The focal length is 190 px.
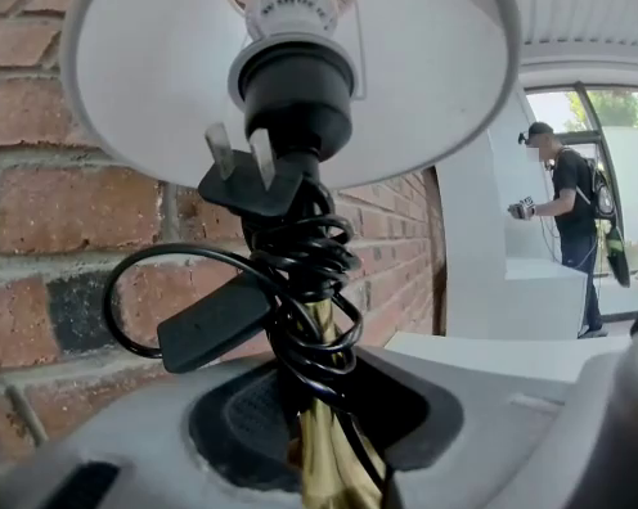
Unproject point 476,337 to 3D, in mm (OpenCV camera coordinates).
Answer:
(690, 366, 671)

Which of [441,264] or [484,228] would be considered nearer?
[484,228]

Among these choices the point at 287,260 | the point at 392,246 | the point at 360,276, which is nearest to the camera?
the point at 287,260

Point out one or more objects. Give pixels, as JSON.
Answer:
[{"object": "plug", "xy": [250, 179]}, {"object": "black cord", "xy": [296, 274]}]

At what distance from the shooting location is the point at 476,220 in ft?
2.146

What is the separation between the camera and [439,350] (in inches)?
11.42

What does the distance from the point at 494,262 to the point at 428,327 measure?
15.01 inches

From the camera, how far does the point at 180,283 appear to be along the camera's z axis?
10.8 cm

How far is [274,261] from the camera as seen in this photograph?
9.0cm

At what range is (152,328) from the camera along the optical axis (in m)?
0.092

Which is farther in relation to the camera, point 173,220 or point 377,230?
point 377,230

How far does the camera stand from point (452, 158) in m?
0.688

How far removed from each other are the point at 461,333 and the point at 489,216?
51.9 cm

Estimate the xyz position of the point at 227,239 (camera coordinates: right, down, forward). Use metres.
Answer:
(-0.067, -0.011, 0.135)

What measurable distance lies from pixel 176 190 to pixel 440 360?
15.46 inches

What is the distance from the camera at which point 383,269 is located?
13.92 inches

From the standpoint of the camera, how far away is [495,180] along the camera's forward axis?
1.924 feet

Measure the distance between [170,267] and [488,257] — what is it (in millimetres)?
941
